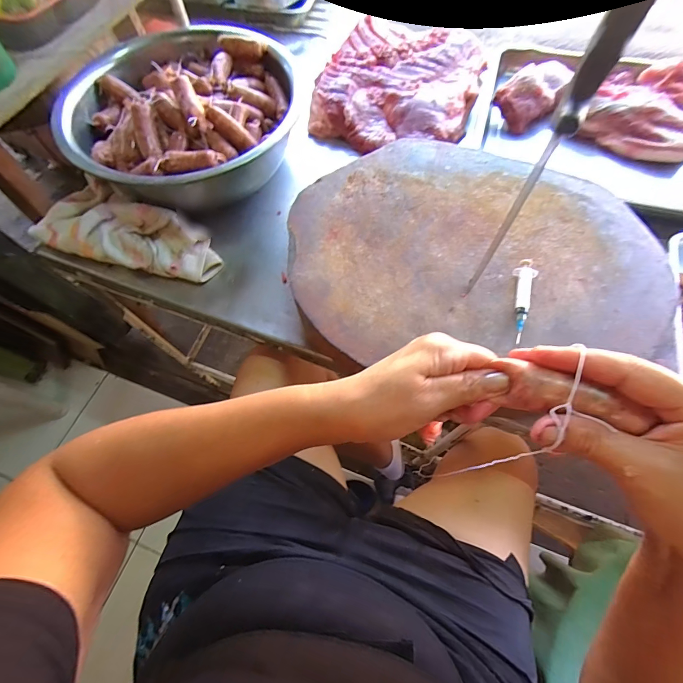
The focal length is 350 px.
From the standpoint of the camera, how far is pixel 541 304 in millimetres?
404

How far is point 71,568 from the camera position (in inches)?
8.28

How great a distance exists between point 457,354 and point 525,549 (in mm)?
395

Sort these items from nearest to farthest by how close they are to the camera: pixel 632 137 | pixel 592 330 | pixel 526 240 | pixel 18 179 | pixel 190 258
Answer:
pixel 592 330 → pixel 526 240 → pixel 190 258 → pixel 632 137 → pixel 18 179

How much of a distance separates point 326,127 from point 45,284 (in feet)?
2.846

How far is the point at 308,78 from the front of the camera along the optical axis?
78.8cm

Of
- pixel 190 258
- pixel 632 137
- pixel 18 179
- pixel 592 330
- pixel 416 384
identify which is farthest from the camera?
pixel 18 179

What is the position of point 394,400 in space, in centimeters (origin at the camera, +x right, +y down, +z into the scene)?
(3.2, 3.6, 20.8)

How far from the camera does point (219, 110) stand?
0.501 metres

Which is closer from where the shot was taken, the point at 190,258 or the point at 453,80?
the point at 190,258

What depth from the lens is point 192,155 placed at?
0.477m

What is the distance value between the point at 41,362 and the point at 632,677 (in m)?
1.464

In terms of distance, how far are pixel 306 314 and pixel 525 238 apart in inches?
11.76

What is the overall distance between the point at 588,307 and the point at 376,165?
33.5 centimetres

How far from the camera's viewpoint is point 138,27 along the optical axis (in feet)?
2.343

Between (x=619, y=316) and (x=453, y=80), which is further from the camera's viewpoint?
(x=453, y=80)

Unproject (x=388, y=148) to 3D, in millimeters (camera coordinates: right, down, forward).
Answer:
(71, -290, 523)

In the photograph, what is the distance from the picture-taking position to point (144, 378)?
3.800 feet

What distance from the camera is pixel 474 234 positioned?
451 millimetres

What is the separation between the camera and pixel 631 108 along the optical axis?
59.9 centimetres

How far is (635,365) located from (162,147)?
2.001 ft

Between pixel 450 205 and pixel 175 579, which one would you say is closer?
pixel 175 579

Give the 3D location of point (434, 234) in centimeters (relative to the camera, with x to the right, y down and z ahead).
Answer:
(12.1, -14.0, 45.4)
